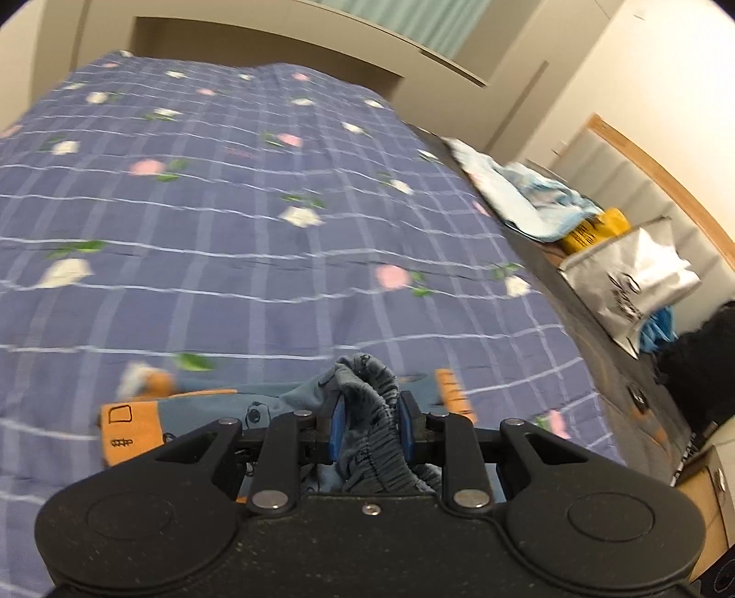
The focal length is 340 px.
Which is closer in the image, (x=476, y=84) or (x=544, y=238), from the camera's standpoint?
(x=544, y=238)

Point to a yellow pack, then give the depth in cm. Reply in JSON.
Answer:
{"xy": [597, 228], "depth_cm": 92.3}

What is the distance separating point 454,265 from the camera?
494 mm

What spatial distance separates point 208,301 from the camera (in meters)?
0.279

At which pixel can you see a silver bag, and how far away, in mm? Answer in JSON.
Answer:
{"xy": [643, 281], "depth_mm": 648}

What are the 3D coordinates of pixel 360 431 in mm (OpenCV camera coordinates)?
(-4, 45, 131)

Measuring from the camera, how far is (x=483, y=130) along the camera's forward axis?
1.835 m

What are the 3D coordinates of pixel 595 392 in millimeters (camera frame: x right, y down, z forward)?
(344, 116, 438)

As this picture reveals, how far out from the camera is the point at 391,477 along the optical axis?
12.0cm

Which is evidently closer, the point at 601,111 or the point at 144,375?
the point at 144,375

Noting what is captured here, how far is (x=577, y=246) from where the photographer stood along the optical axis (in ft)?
3.113

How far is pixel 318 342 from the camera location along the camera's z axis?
1.001ft

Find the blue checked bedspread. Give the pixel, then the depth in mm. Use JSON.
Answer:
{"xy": [239, 221], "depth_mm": 368}

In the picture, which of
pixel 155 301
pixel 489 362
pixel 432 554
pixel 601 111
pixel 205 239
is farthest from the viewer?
pixel 601 111

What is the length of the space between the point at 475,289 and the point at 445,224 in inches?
5.88

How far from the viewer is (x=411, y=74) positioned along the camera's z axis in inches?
57.09

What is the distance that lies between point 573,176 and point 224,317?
1.809 m

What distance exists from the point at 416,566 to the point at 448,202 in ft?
2.160

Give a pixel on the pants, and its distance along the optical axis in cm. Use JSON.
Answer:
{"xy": [368, 414], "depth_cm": 13.2}

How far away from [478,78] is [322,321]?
1932 mm

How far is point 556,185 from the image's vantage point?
105.4 cm
